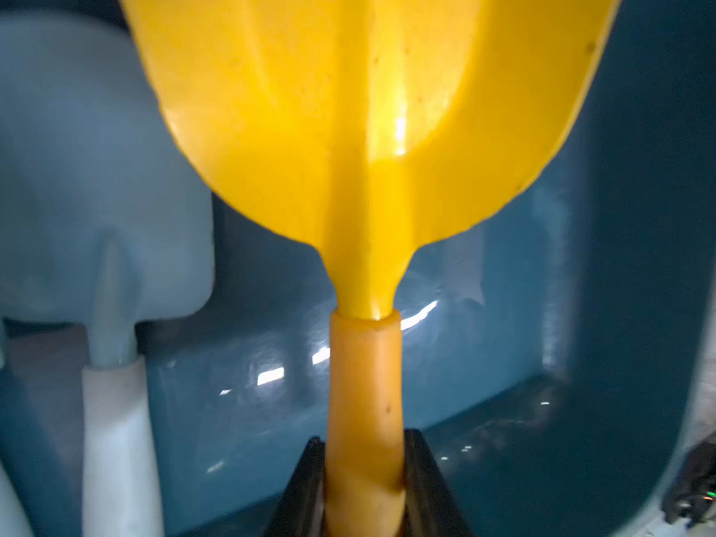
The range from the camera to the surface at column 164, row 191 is 105 mm.
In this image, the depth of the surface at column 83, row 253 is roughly 102 mm.
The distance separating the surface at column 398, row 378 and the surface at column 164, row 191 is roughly 97 mm.
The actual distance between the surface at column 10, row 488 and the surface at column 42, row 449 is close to 14 mm.
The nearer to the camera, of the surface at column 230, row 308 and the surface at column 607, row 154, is the surface at column 230, row 308.
